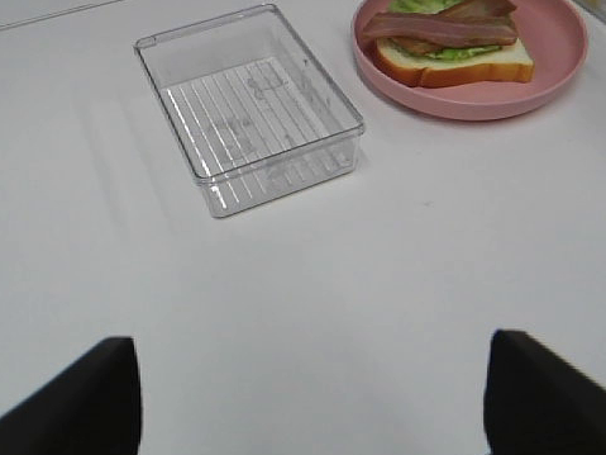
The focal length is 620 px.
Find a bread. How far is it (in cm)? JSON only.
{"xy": [507, 64], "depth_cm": 54.5}
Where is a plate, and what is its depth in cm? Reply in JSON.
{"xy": [549, 24], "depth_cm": 58.9}
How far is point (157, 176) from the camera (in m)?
0.50
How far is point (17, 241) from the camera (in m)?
0.46
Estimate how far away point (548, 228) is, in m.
0.46
